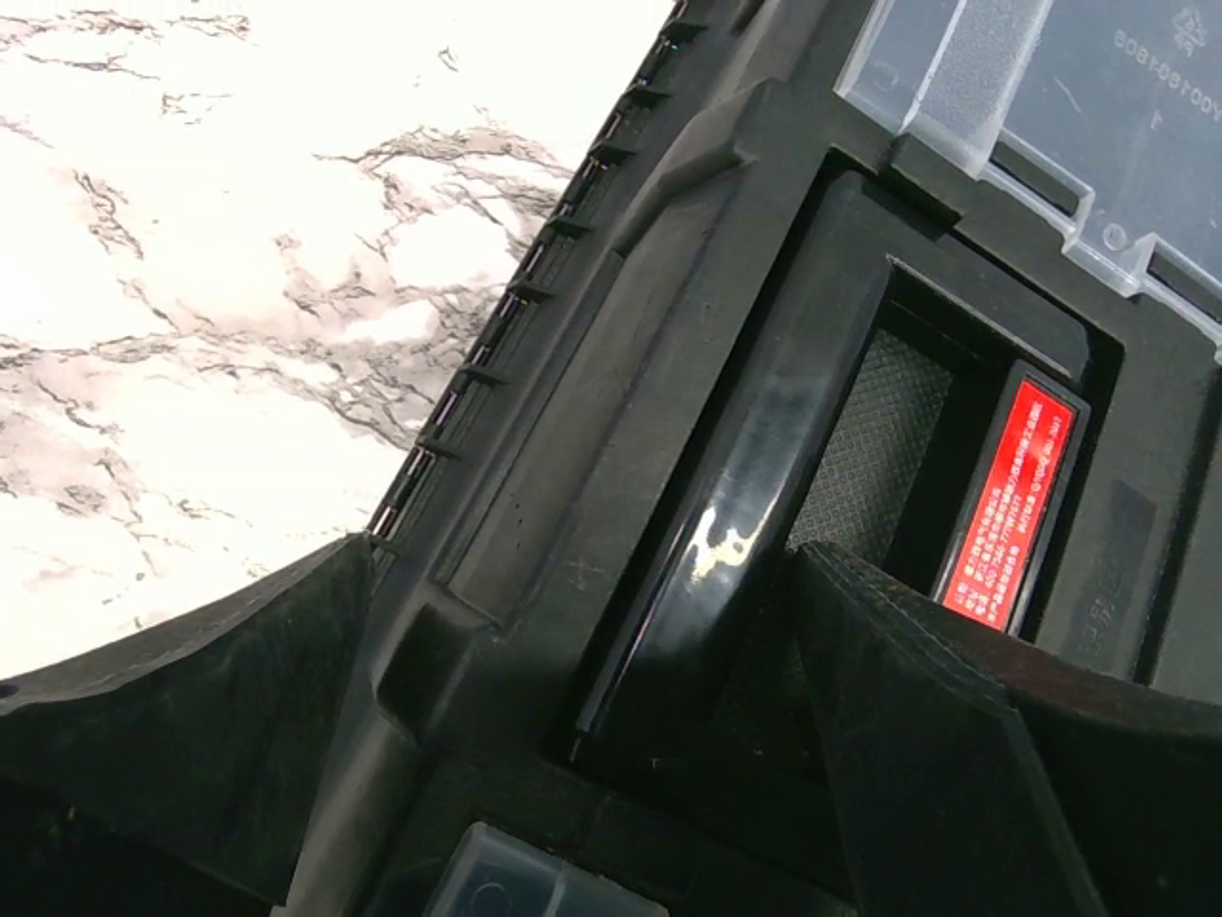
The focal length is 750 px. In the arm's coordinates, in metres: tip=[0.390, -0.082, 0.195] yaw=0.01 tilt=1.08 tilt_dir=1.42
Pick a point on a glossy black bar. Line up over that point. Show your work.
Glossy black bar: at (726, 537)
Spot straight below the gripper: (584, 562)
Error right in the picture ≈ 0.021 m
Error up in the picture ≈ 0.004 m
Picture right, in the arm's axes = (cos(yaw), sin(yaw)) = (cos(0.01), sin(0.01)) = (1.000, 0.010)
Picture up, in the arm's axes = (-sin(yaw), cos(yaw)) = (-0.010, 1.000)
Move = error right * picture right + error up * picture up = 0.021 * (1.000, 0.010) + 0.004 * (-0.010, 1.000) = (0.021, 0.004) m
Target = tip + move = (0.390, -0.082) + (0.021, 0.004) = (0.411, -0.078) m
Distance to move = sqrt(0.021^2 + 0.004^2) = 0.021 m
Lined up to begin with (within 0.02 m)? 0.021 >= 0.02, so no
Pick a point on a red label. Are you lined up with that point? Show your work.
Red label: at (1012, 501)
Spot straight below the gripper: (584, 562)
Error right in the picture ≈ 0.086 m
Error up in the picture ≈ 0.012 m
Picture right, in the arm's axes = (cos(yaw), sin(yaw)) = (cos(0.01), sin(0.01)) = (1.000, 0.010)
Picture up, in the arm's axes = (-sin(yaw), cos(yaw)) = (-0.010, 1.000)
Move = error right * picture right + error up * picture up = 0.086 * (1.000, 0.010) + 0.012 * (-0.010, 1.000) = (0.086, 0.013) m
Target = tip + move = (0.390, -0.082) + (0.086, 0.013) = (0.476, -0.069) m
Distance to move = sqrt(0.086^2 + 0.013^2) = 0.087 m
Lined up (within 0.02 m)? 0.087 >= 0.02, so no
